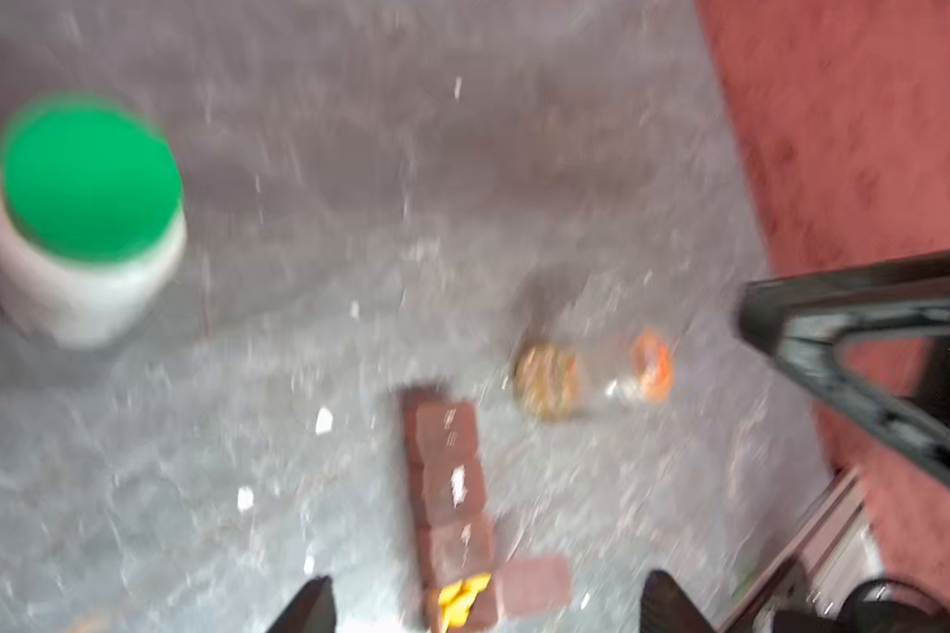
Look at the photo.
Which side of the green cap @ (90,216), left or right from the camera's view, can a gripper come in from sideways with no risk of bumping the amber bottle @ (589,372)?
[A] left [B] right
[A] left
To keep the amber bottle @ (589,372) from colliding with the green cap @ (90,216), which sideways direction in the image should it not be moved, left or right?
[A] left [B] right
[A] left
